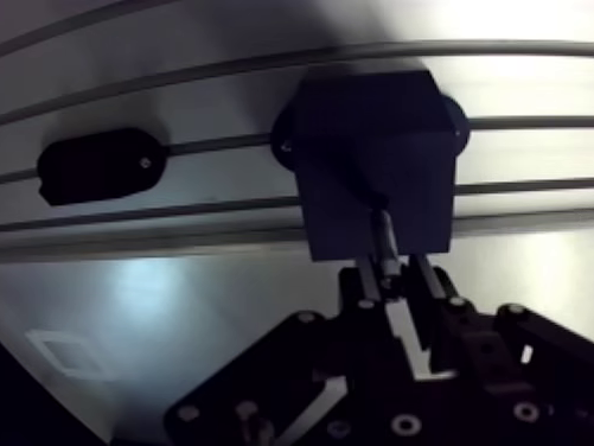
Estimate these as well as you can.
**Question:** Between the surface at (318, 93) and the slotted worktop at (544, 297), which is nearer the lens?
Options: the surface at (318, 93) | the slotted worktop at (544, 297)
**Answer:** the surface at (318, 93)

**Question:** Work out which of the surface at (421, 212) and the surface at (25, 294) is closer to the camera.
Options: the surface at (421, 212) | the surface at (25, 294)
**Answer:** the surface at (421, 212)

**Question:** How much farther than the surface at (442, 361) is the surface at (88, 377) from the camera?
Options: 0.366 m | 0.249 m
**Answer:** 0.366 m

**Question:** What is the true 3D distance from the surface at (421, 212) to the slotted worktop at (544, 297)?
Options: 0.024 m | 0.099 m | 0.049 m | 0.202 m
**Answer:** 0.202 m

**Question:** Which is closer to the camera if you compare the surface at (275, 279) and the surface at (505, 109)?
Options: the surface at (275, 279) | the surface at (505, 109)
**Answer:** the surface at (505, 109)

